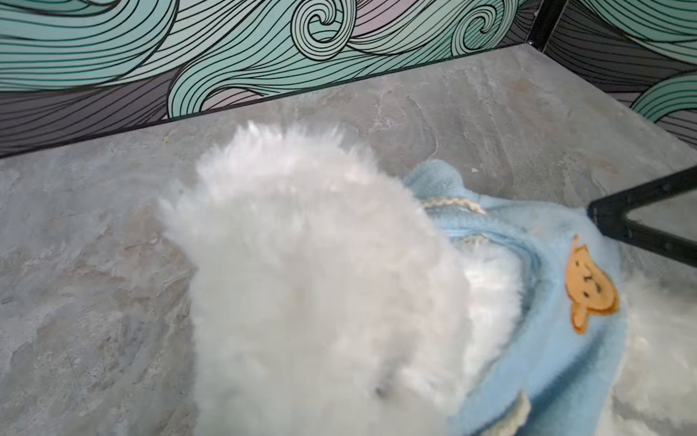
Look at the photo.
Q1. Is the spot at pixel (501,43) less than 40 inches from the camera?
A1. yes

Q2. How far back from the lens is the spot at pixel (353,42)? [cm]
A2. Close to 56.3 centimeters.

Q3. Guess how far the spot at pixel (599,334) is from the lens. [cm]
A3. Its depth is about 14.6 centimeters.

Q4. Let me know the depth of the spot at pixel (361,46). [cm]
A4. 57.5 centimeters, roughly.

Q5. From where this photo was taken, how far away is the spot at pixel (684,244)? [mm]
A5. 157 millimeters or so.

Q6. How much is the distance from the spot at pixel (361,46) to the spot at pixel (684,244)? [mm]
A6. About 533 millimeters, straight-line.

